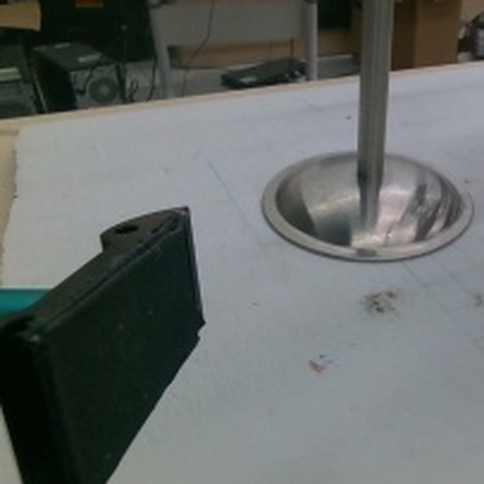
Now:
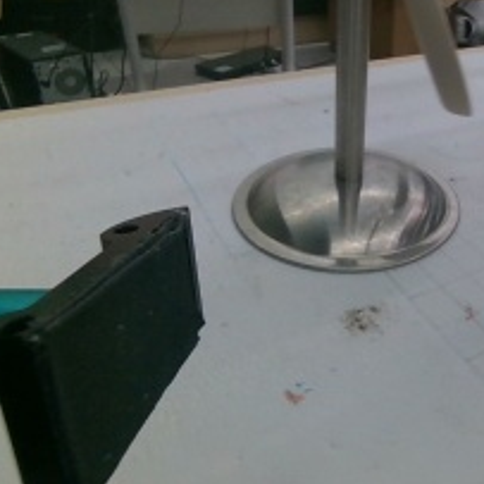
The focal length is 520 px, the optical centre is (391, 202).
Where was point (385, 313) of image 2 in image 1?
[401, 298]
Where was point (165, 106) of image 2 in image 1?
[200, 110]
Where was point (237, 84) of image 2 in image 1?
[265, 91]
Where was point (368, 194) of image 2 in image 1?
[387, 192]
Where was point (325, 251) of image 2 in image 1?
[347, 242]
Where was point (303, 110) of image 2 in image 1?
[328, 116]
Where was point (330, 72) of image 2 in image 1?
[353, 81]
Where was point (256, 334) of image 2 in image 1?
[283, 313]
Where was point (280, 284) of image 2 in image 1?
[305, 271]
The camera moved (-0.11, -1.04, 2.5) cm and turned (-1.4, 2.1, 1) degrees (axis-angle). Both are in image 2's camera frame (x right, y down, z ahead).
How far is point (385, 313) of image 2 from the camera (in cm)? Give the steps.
Same point in image 1: (401, 298)
Lens distortion: small
Corrected for the turn = (401, 298) rotated by (1.4, -2.1, -1) degrees = (383, 285)
Parallax in y = 285 - 313 = -28 px
Pixels from centre = 285 - 202 = 83 px
Depth = (focal length * move down - pixels from centre * move ahead) / parallax = (520 * (-1.04) - 83 * 2.5) / (-28) = (-540.8 - 207.5) / (-28) = -748.3 / (-28) = 26.7 cm
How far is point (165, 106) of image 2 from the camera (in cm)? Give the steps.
Same point in image 1: (200, 110)
Lens distortion: small
Corrected for the turn = (200, 110) rotated by (1.4, -2.1, -1) degrees = (175, 99)
Parallax in x = 175 - 165 = 10 px
Pixels from centre = 175 - 391 = -216 px
Depth = (focal length * move right - pixels from centre * move ahead) / parallax = (520 * (-0.11) - (-216) * 2.5) / 10 = (-57.2 - (-540)) / 10 = 482.8 / 10 = 48.3 cm
